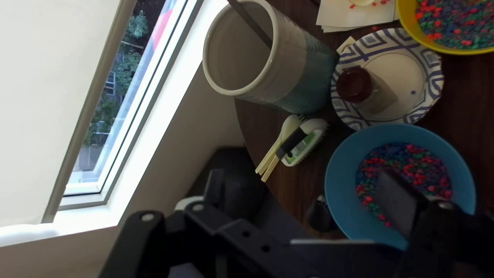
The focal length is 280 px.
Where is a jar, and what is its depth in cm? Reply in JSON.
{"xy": [354, 85], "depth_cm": 35.0}
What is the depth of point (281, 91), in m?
0.382
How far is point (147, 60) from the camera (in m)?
1.214
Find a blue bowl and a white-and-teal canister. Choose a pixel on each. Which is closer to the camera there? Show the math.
Blue bowl: pixel (343, 181), depth ~ 42.9 cm
White-and-teal canister: pixel (285, 65), depth ~ 35.5 cm
Comparison: 35.5 < 42.9
Closer: white-and-teal canister
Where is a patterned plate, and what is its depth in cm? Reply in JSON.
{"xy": [434, 78], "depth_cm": 36.2}
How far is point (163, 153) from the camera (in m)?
1.238
